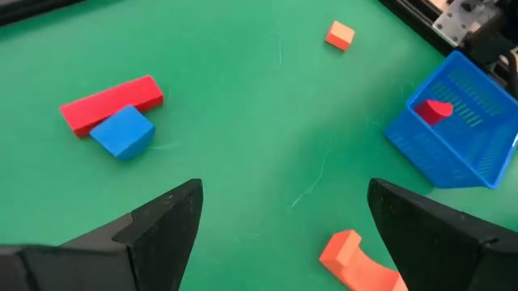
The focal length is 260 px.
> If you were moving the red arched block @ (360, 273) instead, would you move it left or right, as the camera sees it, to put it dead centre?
Left.
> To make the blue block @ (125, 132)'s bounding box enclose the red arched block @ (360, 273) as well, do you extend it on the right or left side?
Right.
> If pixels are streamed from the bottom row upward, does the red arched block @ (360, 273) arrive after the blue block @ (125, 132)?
No.
